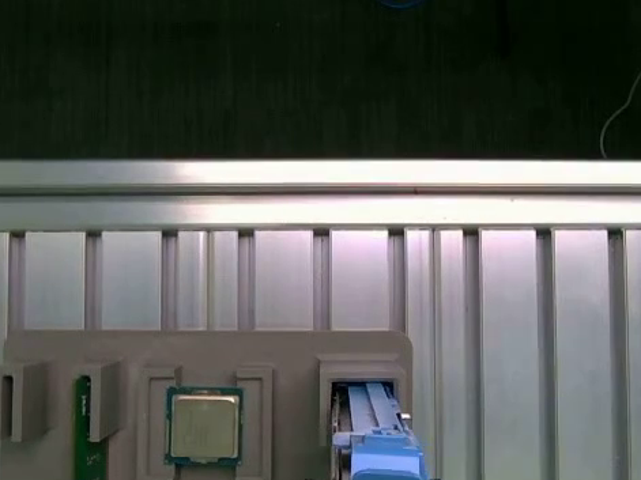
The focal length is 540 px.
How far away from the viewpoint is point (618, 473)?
0.27m

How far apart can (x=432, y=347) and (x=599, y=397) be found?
9.4 centimetres

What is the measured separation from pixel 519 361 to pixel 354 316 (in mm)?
91

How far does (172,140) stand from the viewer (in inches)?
43.92

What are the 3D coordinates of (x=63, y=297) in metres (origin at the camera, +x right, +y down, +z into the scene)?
(-0.132, 0.030, 0.282)

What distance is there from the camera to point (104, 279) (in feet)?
0.93

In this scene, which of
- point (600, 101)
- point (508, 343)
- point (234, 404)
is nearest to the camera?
point (234, 404)

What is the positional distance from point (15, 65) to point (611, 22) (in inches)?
49.01

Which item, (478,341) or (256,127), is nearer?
(478,341)

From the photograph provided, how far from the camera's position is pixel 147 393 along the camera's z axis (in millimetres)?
260

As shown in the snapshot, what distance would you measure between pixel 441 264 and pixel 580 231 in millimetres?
78

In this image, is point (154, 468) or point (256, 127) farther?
point (256, 127)

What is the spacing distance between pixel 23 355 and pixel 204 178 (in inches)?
4.95

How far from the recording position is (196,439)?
0.26 metres

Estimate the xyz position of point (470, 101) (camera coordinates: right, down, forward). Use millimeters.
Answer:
(311, -287, 1114)

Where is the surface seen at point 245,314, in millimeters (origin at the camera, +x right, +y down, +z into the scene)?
(-38, 39, 280)

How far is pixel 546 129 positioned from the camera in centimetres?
110.8

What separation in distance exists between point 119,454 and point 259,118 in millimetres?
920

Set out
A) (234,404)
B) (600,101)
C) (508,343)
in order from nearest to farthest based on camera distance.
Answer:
(234,404) → (508,343) → (600,101)

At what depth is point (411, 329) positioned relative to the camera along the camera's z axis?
0.916 ft

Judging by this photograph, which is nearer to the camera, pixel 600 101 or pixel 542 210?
pixel 542 210

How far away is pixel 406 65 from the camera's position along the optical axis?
3.681 ft

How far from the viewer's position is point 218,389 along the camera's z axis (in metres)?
0.26
